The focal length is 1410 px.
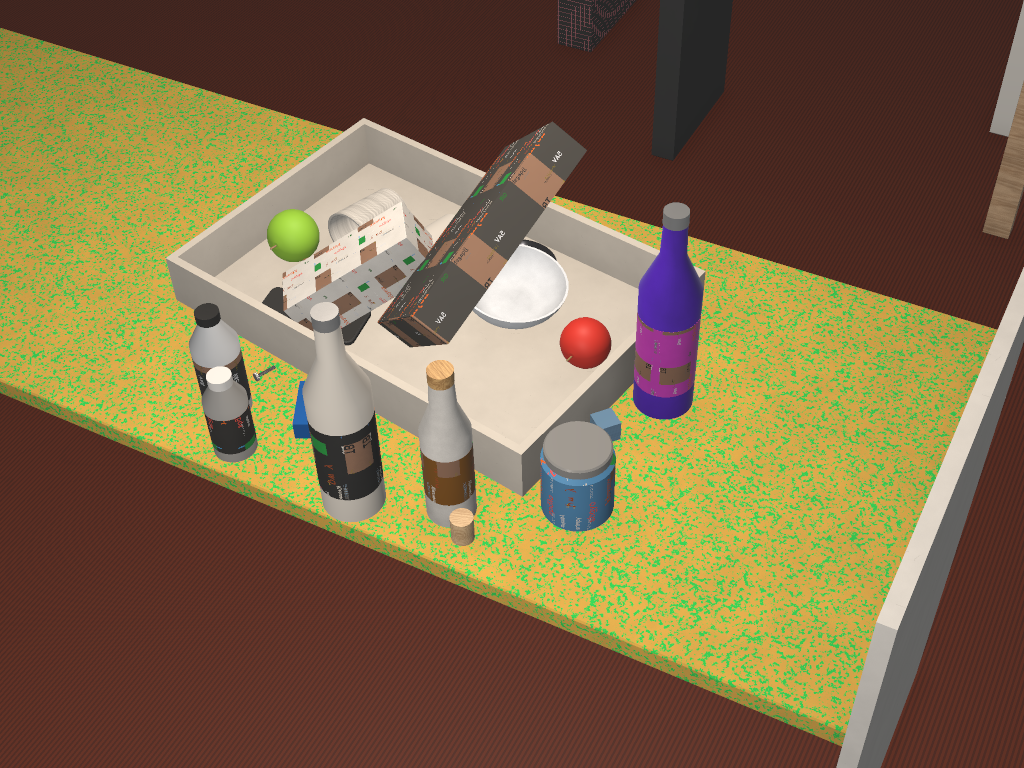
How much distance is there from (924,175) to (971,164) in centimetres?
12.9

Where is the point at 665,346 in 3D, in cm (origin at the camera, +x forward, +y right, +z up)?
(167.2, 18.2, 4.5)

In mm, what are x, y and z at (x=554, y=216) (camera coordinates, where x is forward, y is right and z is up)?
(1952, 59, 232)

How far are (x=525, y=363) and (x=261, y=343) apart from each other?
0.352 m

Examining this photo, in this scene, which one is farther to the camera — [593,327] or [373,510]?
[593,327]

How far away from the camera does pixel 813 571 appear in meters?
1.591

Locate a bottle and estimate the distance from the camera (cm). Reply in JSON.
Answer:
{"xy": [446, 448], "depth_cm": 155.0}

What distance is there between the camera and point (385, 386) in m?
1.727

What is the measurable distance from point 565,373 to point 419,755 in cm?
85.2

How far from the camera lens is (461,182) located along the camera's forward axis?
2036 mm

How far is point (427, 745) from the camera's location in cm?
235.7

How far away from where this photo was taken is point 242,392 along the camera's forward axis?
1.682m

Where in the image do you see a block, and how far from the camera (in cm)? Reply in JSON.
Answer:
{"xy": [607, 422], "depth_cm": 172.1}

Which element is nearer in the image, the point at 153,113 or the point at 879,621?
the point at 879,621

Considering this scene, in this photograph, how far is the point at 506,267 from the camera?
1894 millimetres

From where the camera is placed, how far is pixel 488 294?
1.878 metres

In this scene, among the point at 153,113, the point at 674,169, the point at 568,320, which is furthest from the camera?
the point at 674,169

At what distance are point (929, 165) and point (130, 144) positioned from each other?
6.722 ft

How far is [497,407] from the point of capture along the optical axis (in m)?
1.780
